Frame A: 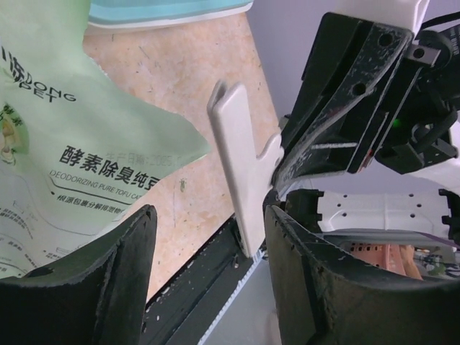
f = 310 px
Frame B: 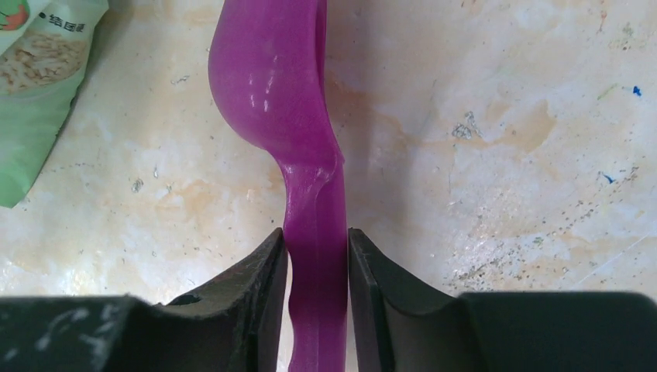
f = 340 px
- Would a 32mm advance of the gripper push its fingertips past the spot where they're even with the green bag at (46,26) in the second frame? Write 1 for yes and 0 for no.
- 0
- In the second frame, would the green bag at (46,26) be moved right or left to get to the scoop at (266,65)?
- Right.
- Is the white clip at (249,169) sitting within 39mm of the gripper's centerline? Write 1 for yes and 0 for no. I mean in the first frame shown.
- 1
